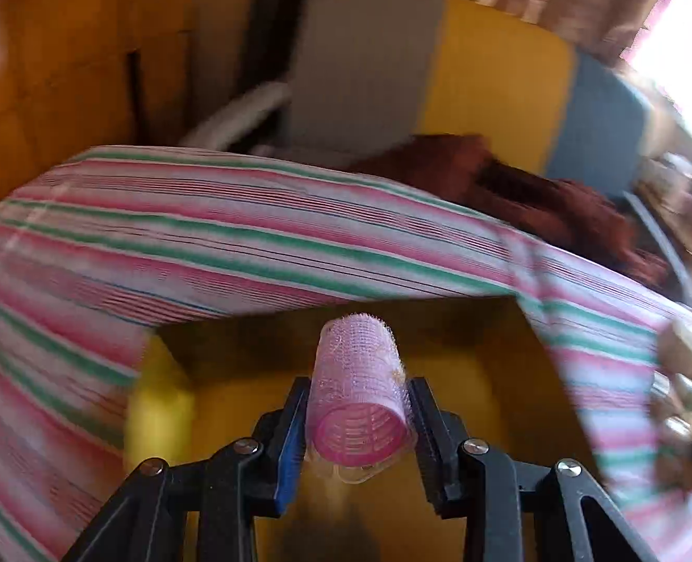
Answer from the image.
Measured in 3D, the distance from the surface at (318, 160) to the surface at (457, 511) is 33.8in.
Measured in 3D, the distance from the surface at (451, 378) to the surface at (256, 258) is 8.0in.
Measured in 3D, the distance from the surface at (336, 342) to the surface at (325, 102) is 32.6in.
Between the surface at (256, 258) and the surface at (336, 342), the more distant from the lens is the surface at (256, 258).
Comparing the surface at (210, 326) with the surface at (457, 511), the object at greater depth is the surface at (210, 326).
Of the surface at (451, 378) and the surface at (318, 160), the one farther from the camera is the surface at (318, 160).
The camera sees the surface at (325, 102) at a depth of 30.6in.
